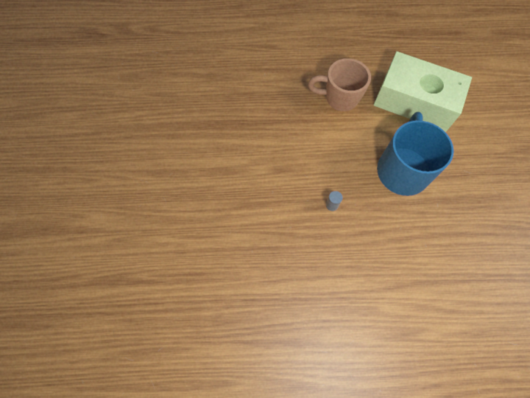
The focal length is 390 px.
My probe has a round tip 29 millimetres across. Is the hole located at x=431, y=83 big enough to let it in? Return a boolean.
true
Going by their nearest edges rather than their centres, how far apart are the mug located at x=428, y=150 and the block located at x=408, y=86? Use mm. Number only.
28
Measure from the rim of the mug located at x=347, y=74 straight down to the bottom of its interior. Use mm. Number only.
55
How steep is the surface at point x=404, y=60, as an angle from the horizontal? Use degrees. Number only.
0
